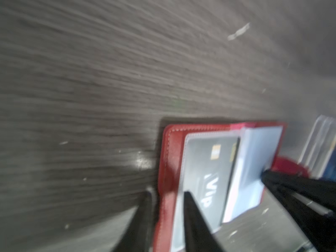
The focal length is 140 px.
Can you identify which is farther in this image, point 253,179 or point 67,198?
point 253,179

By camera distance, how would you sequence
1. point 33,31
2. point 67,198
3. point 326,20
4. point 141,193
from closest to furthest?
point 33,31
point 67,198
point 141,193
point 326,20

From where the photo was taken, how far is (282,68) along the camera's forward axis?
0.136 meters

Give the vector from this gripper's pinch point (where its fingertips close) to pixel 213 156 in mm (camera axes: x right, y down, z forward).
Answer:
(38, -26, 14)

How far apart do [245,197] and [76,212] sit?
0.153 meters

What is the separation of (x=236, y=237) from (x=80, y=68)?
24.0 cm

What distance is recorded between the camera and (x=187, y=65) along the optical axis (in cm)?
8.4

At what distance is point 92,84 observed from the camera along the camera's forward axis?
0.063 m

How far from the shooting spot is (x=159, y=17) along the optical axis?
6.9 cm

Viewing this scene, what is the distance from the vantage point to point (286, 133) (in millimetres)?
178

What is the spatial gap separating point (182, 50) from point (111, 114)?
52mm

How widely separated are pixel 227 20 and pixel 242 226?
0.220 metres

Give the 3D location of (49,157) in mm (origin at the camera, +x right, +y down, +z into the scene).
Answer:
(-53, 13, 62)

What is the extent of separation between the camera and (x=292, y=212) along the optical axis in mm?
138

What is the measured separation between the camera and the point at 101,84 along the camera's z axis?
65 mm

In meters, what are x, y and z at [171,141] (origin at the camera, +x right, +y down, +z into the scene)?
(0.002, 0.009, 0.089)

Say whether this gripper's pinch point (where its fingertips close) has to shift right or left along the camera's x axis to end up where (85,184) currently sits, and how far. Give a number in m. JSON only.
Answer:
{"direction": "left", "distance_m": 0.040}

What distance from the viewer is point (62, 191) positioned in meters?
0.068

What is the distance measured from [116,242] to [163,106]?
0.090 m

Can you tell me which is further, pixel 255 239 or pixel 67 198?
pixel 255 239

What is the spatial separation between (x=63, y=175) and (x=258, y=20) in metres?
0.154

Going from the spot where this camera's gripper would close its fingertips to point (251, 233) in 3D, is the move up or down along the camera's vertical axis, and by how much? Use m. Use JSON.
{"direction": "down", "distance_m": 0.097}

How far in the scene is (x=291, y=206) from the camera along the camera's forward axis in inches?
5.49

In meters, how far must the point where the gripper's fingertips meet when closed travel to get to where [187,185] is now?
0.020

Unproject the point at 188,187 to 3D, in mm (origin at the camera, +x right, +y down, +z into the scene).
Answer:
(14, 41, 104)

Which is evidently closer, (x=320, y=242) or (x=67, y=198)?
(x=67, y=198)

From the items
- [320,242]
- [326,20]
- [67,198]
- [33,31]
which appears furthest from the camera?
[326,20]
